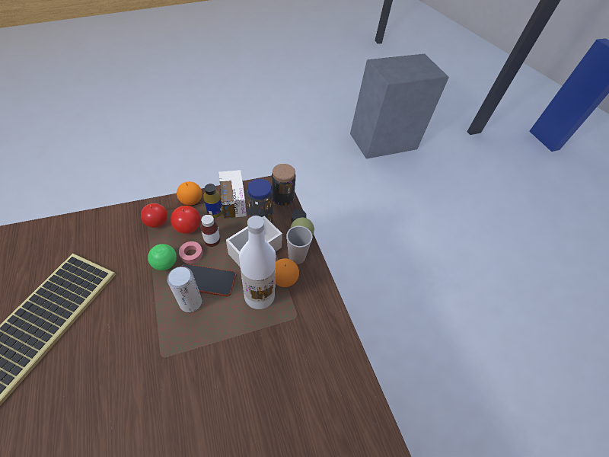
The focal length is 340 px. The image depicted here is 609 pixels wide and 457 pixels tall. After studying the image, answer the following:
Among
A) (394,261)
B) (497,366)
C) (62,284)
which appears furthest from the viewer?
(394,261)

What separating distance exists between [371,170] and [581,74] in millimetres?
1432

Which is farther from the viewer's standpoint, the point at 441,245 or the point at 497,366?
the point at 441,245

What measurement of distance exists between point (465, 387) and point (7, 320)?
61.11 inches

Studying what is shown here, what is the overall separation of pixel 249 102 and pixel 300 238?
73.77 inches

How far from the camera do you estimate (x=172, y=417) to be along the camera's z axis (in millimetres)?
694

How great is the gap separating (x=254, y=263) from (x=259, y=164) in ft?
4.960

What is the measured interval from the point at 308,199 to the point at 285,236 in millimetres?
1020

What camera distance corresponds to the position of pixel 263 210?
3.008ft

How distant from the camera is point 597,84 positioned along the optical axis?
2.072 meters

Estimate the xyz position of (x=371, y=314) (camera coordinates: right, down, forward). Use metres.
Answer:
(0.307, 0.395, 1.590)

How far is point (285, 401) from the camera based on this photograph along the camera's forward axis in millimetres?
729

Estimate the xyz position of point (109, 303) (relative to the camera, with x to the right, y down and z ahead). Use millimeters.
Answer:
(-467, 179, 824)

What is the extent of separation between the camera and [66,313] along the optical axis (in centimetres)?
78.4

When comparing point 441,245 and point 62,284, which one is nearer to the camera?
point 62,284

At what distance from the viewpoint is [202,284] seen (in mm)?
863

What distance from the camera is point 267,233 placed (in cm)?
96.6

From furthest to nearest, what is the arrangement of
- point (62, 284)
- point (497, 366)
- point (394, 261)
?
point (394, 261)
point (497, 366)
point (62, 284)

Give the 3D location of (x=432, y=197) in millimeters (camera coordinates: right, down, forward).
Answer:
(765, -185, 2068)

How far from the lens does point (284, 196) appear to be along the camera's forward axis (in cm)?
101.2

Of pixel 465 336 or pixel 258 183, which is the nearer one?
pixel 258 183

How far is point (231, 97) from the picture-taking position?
8.242 ft

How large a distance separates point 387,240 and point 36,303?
1506 mm
